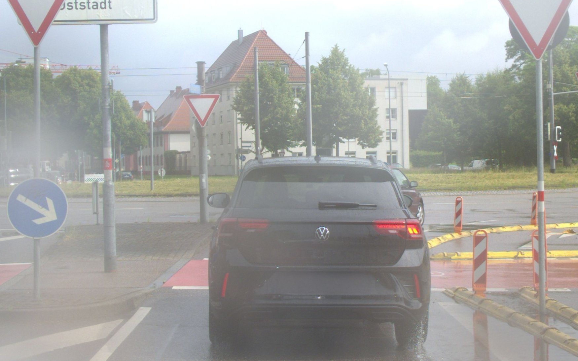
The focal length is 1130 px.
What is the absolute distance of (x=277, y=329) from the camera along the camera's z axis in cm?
837

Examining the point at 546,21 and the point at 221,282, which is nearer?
the point at 221,282

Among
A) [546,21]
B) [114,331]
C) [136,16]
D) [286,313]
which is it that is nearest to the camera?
[286,313]

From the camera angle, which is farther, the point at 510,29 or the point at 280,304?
the point at 510,29

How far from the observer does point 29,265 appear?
1710cm

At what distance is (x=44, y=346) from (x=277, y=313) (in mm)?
2136

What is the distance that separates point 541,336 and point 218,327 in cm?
312

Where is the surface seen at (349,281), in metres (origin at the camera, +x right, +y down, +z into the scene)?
(0.45, 0.74, 8.37)

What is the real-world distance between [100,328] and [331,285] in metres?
2.71

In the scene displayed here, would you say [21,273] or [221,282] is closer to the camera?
[221,282]

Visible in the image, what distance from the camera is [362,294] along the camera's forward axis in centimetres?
848

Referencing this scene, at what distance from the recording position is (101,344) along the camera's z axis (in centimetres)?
908

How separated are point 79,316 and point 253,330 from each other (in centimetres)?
290

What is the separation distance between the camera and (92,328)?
10.1 m

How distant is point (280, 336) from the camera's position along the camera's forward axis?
8.32 meters

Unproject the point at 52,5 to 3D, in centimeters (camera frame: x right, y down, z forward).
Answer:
(-231, -170, 1104)

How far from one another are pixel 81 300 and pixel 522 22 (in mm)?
5105

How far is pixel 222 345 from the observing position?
8.43 m

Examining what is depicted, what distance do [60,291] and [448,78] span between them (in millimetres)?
5043

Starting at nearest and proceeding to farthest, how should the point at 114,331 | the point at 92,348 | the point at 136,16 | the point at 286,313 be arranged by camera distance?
the point at 286,313, the point at 92,348, the point at 114,331, the point at 136,16

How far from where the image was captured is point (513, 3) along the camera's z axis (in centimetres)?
1120

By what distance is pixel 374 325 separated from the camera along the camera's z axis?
27.5 feet

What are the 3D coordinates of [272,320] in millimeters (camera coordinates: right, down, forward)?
(-119, 1028, 8376)
